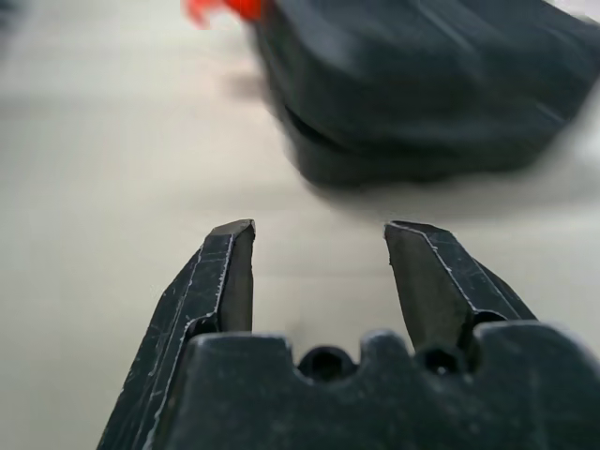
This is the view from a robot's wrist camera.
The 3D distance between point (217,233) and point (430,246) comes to 2in.
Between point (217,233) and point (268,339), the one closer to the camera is point (268,339).
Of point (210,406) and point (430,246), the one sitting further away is point (430,246).
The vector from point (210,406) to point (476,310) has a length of 2in.
